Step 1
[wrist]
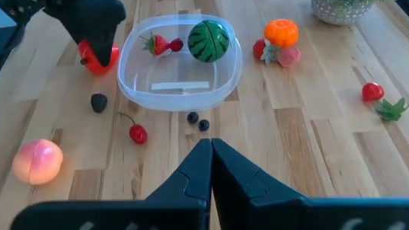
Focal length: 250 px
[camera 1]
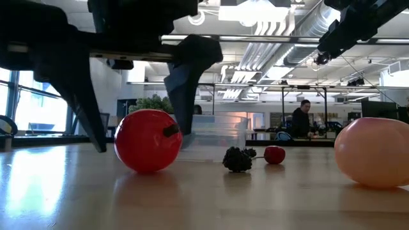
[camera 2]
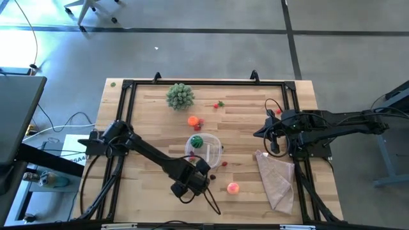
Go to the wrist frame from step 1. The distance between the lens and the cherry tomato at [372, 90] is 33 cm.
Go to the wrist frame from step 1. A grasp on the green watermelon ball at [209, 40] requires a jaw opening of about 6 cm.
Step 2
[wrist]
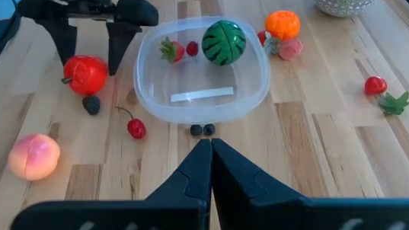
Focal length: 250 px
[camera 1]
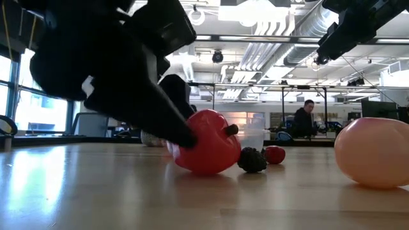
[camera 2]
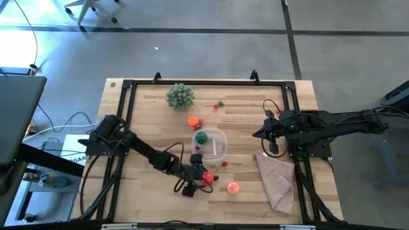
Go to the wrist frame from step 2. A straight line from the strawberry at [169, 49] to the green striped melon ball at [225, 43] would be 9 cm long.
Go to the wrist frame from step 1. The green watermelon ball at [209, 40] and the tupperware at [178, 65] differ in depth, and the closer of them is the green watermelon ball.
